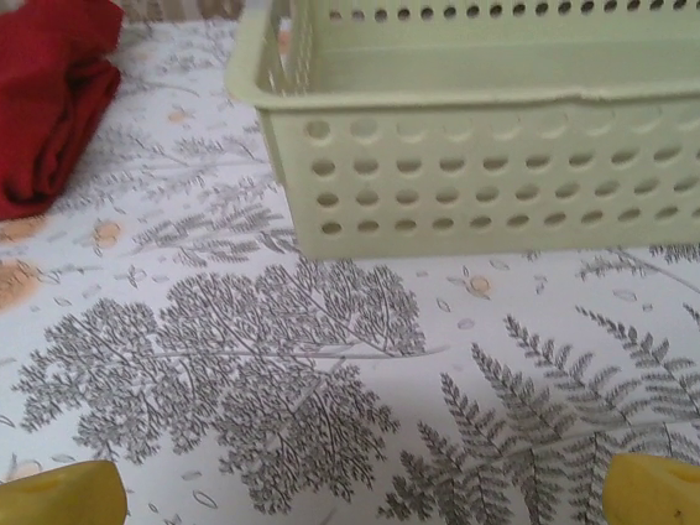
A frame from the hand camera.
1. For the next grasp on the red cloth @ column 37, row 81, shift left or shift right?
left
2. Along the gripper's forward direction, how far do the fingertips have left to the red cloth @ column 37, row 81 (millimeters)? Leave out the unit.
195
